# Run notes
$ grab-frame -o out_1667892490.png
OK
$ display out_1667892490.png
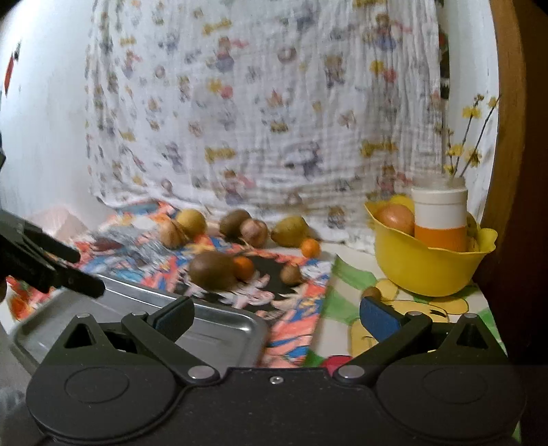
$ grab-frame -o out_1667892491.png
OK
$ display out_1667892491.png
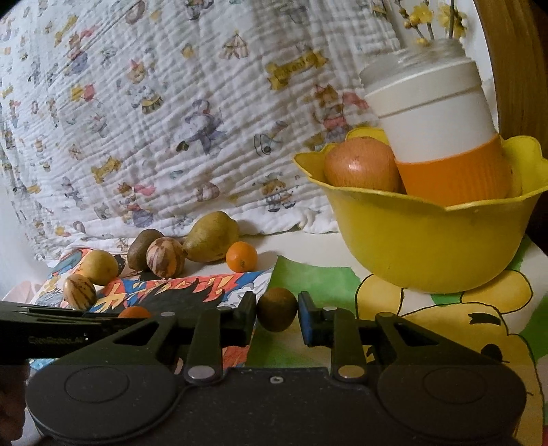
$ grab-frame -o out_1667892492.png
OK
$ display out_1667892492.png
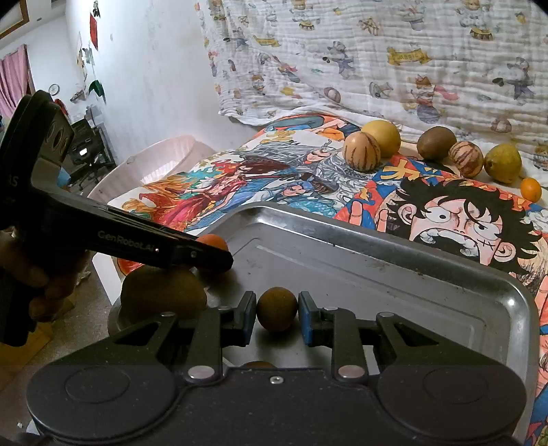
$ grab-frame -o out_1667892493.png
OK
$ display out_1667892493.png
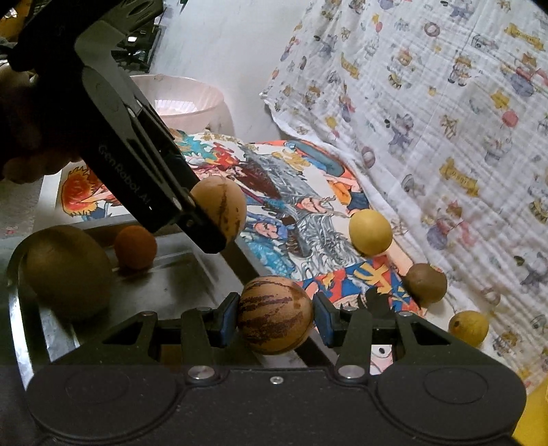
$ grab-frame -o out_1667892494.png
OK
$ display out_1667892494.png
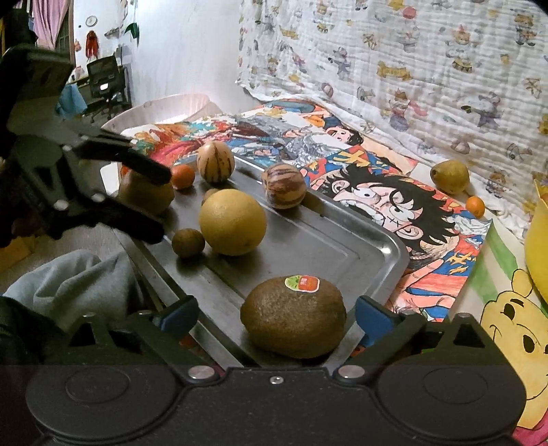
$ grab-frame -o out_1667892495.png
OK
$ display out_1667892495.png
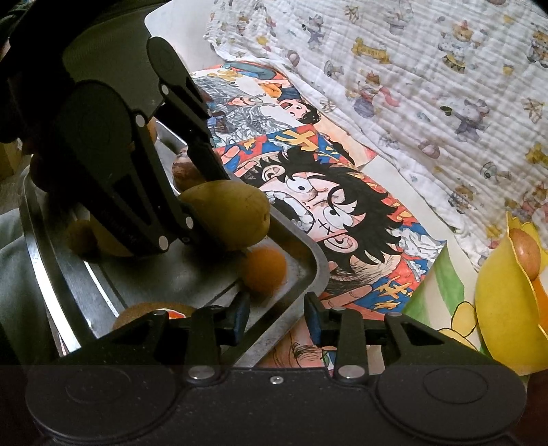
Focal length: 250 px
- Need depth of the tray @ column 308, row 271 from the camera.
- Roughly 21.0 cm
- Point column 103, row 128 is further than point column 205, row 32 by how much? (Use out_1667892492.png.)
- Roughly 211.4 cm
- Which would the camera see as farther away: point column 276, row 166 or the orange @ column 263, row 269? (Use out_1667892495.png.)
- Point column 276, row 166
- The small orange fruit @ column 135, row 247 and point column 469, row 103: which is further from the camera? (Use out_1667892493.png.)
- Point column 469, row 103
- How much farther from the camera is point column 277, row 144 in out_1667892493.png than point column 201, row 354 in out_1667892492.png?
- 37.9 cm
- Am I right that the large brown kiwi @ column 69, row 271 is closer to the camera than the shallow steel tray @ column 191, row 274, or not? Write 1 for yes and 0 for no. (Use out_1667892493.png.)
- 1
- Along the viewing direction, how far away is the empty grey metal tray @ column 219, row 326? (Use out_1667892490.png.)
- Roughly 27.6 cm
